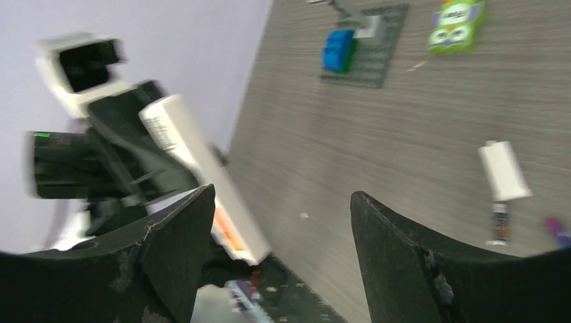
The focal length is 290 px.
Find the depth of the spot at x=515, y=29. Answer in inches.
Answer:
About 12.6 inches.
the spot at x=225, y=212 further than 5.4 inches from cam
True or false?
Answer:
True.
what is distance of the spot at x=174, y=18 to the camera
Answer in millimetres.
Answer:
634 millimetres or so.
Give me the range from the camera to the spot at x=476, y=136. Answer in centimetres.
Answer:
The spot at x=476, y=136 sits about 33.2 centimetres away.
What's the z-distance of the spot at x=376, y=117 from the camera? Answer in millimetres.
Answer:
I'd say 435 millimetres.
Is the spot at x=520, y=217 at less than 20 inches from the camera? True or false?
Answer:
True.
